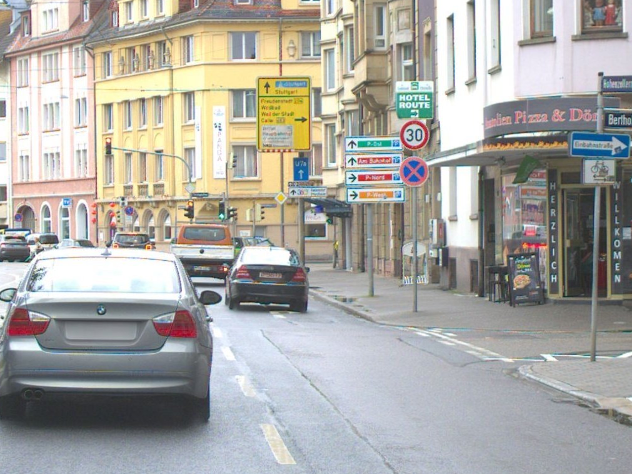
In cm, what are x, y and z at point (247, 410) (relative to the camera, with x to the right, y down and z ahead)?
(-59, 149, 1857)

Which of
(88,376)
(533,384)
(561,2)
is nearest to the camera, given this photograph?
(88,376)

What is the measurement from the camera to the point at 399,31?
72.4 metres

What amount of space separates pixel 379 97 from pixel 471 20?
65.8 feet

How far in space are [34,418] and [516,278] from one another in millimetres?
29470

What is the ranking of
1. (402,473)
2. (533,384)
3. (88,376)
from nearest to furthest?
(402,473) → (88,376) → (533,384)

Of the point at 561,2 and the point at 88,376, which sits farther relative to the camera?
the point at 561,2

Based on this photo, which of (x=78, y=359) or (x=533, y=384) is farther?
(x=533, y=384)

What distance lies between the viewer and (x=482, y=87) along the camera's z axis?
175 ft

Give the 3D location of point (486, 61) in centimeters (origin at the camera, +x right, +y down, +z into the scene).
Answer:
(416, -425, 5274)

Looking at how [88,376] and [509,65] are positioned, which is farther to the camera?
[509,65]

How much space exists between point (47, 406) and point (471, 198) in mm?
40544

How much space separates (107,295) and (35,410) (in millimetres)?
1148

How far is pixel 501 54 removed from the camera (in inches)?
1990

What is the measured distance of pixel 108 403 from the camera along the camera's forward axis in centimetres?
1665

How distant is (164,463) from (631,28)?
2726 cm

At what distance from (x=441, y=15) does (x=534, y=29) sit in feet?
70.8

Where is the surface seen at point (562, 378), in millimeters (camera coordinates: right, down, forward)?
(2702, 1547, 23680)

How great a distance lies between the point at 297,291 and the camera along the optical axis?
45.1 m

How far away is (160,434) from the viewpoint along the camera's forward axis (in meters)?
16.3

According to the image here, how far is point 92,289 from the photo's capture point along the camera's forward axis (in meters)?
16.9

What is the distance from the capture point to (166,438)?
1603 centimetres

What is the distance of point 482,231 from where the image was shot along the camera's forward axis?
176 ft
